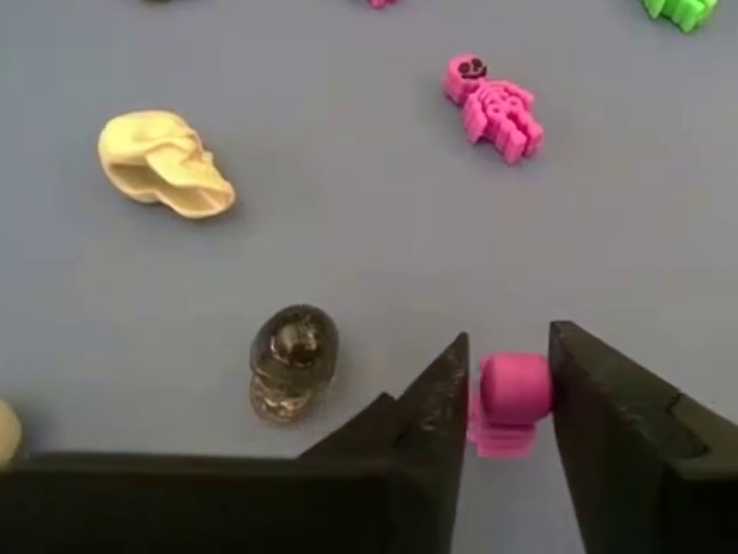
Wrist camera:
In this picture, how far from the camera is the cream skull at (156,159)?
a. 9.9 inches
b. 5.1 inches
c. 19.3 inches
b
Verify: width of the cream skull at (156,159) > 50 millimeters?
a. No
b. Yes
a
